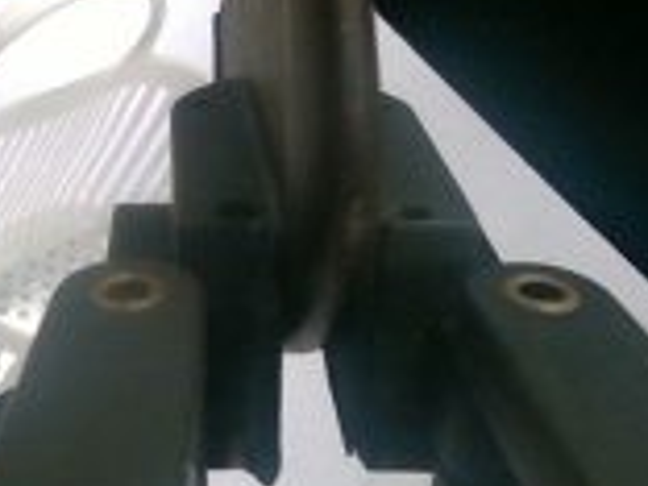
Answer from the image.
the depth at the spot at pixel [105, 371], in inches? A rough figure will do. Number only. 3
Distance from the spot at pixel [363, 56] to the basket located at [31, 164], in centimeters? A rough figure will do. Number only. 25
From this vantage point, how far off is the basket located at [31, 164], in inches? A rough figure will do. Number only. 12
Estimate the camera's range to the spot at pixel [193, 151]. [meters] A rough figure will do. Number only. 0.10
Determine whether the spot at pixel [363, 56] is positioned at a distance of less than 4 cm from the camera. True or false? false
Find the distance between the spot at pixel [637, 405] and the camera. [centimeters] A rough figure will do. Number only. 7
